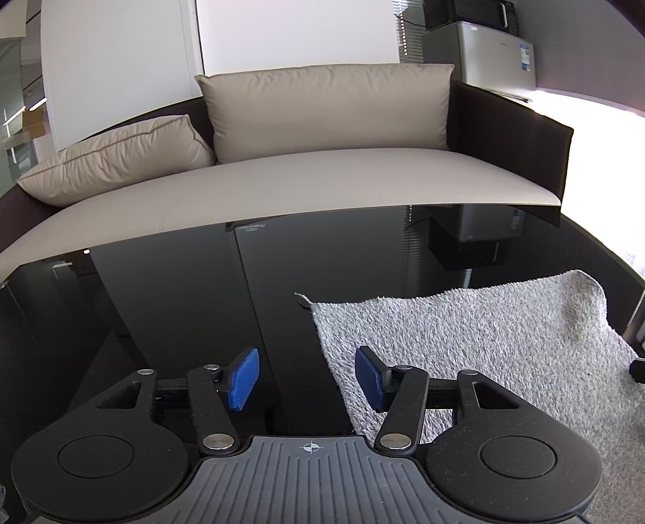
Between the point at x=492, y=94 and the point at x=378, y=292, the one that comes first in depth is the point at x=378, y=292.
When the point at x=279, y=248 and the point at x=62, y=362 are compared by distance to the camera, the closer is the point at x=62, y=362.
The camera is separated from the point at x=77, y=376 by 0.202 m.
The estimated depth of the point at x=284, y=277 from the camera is 0.291 m.
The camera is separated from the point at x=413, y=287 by 0.257 m.
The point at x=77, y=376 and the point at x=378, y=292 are 0.285 m apart.
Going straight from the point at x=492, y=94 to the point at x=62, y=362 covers 1.277 m.
